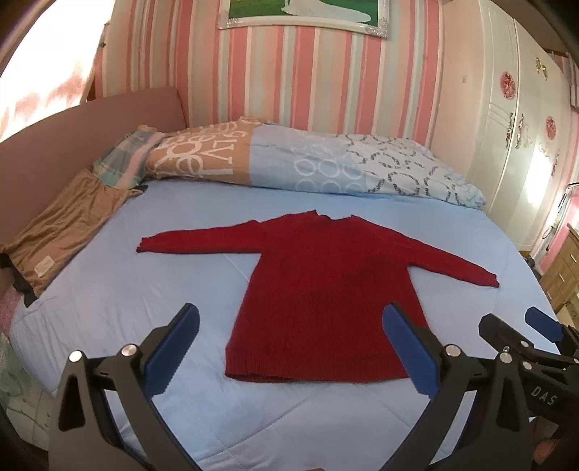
[INFO] direct distance the surface at column 146, row 334–the surface at column 203, row 296: 16 cm.
[INFO] viewer distance to the surface at column 284, row 280: 51 cm.
[INFO] the surface at column 180, row 105 depth estimate: 154 cm.
[INFO] front-most of the surface at column 435, row 113, the surface at column 203, row 296: The surface at column 203, row 296.
[INFO] camera-to-surface at column 336, row 51 distance: 124 cm.
[INFO] camera-nearest of the surface at column 405, row 354 and the surface at column 146, row 334: The surface at column 405, row 354.
